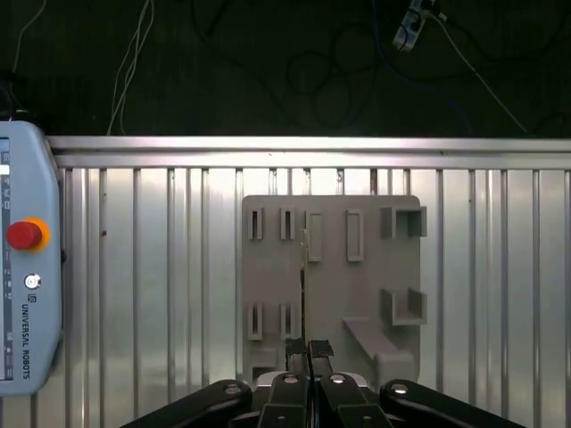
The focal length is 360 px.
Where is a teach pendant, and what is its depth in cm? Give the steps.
Position in the image: (27, 268)
Edge pixels: (31, 124), (31, 394)
Size in pixels = 394 − 124 = 270 px
True size ≈ 29.0 cm
Distance = focal length × true size ÷ size in pixels = 360 × 29.0 ÷ 270 = 38.7 cm
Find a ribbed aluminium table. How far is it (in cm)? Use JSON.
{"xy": [134, 268], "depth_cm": 41.1}
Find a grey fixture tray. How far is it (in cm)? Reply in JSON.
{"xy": [357, 284], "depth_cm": 40.9}
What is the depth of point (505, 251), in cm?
42.2
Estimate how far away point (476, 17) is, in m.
1.269
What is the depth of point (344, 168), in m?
0.419
